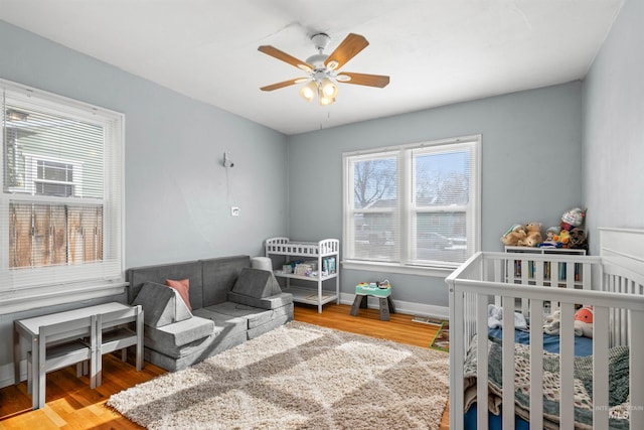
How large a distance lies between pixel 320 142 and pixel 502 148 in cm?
236

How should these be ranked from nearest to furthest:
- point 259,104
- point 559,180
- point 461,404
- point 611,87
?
point 461,404 → point 611,87 → point 559,180 → point 259,104

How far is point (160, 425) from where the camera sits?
6.00 ft

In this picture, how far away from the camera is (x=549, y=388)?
1442 millimetres

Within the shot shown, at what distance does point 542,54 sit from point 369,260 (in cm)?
282

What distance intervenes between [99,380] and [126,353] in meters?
0.38

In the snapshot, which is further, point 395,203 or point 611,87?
point 395,203

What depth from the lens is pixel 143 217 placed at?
307 cm

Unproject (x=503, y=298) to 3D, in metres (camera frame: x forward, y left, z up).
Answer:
(1.29, -0.73, -0.34)

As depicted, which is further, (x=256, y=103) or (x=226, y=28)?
(x=256, y=103)

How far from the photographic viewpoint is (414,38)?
236 centimetres

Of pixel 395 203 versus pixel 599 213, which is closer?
pixel 599 213

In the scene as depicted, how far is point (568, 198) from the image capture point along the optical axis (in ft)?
10.2

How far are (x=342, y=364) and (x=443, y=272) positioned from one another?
176cm

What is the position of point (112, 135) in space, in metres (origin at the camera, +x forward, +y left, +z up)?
(2.85, 1.87, 0.71)

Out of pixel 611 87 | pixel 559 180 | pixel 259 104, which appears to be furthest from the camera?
pixel 259 104

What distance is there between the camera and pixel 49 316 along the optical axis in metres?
2.33

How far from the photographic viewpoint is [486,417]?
1306 mm

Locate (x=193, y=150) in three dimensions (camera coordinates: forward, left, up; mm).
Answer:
(3545, 1426, 716)

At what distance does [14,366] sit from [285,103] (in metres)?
3.27

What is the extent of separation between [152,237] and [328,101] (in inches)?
84.9

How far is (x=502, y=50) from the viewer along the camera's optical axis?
2.53m

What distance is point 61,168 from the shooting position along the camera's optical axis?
2.53 metres
